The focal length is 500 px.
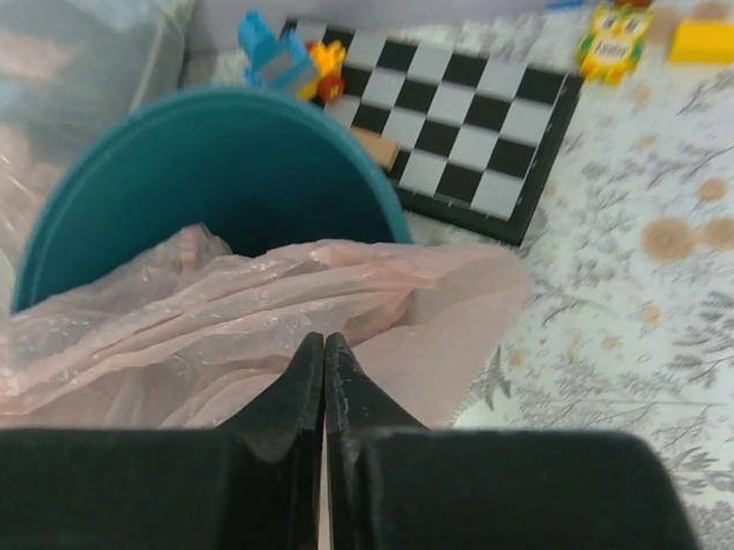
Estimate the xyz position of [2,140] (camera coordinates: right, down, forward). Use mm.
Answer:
(-298, -111, 382)

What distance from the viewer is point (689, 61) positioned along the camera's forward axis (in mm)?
462

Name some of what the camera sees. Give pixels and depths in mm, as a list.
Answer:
- open bin (217, 172): 325 mm
- checkerboard (458, 127): 474 mm
- bag (217, 311): 198 mm

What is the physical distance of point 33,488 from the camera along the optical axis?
0.029 m

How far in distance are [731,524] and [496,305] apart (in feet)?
1.220

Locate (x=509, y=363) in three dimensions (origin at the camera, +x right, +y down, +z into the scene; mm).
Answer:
(130, 82, 465)

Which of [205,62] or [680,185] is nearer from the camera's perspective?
[680,185]

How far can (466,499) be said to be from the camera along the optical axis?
0.100 feet

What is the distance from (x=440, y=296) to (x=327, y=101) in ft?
1.254

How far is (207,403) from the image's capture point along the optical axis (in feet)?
0.679

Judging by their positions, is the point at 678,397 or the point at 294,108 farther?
the point at 678,397

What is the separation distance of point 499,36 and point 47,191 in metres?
0.455

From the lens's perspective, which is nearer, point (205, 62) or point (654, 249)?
point (654, 249)

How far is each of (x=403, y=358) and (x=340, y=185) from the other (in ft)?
0.450

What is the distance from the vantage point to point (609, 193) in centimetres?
46.6

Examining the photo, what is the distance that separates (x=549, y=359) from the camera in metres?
0.457

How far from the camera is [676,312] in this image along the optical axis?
1.436 ft

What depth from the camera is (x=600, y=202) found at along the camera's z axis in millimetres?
468
